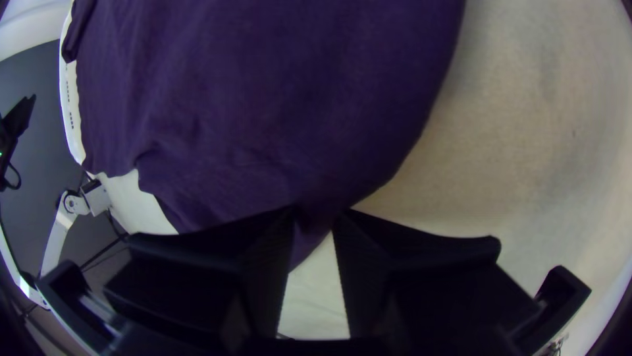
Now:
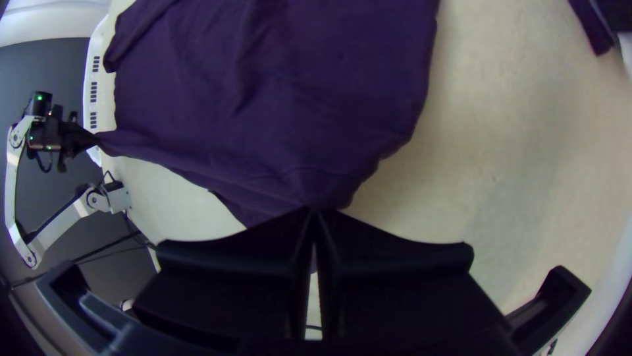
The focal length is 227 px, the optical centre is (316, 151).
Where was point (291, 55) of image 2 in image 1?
out of view
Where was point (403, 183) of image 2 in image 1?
[452, 143]
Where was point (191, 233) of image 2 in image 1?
[163, 231]
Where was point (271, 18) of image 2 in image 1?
out of view
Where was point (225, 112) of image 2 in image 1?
[159, 65]
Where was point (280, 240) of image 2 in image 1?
on the gripper
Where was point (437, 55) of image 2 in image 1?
out of view
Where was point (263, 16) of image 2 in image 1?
out of view
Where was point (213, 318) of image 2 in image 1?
on the gripper
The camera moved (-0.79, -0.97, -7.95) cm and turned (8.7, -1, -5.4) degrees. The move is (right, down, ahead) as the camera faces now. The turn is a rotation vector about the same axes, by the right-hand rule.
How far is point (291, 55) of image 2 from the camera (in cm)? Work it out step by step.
Same point in image 1: out of view, so can't triangulate
Depth ≈ 16.5 cm
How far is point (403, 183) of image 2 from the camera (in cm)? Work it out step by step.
Same point in image 1: (452, 143)
Lens distortion: too large to triangulate
Depth ≈ 15.9 cm
